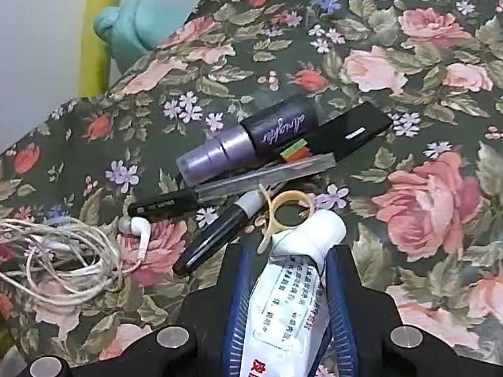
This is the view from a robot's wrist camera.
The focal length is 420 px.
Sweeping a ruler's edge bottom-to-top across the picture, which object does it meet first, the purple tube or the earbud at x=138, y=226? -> The earbud.
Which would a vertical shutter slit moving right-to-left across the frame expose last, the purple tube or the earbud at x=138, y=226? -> The earbud.
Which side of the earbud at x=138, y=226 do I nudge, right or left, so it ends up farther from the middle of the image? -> Right.
